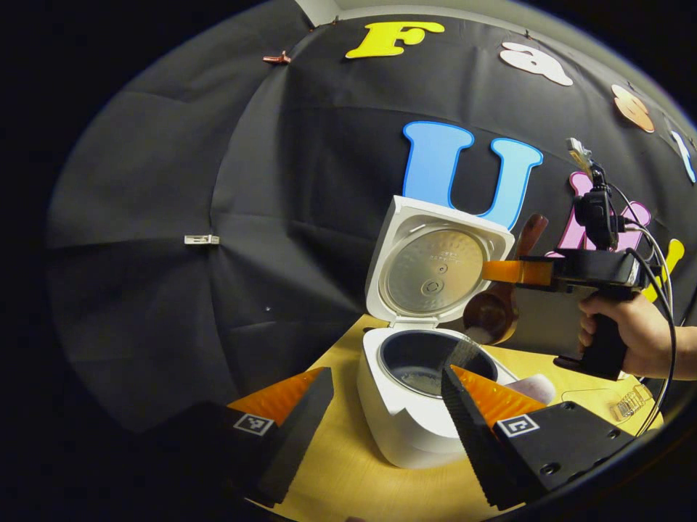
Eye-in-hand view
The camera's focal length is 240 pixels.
farther from camera (pixel (266, 311) vs the dark inner pot): pixel (266, 311)
pixel of the white rice cooker: (400, 413)
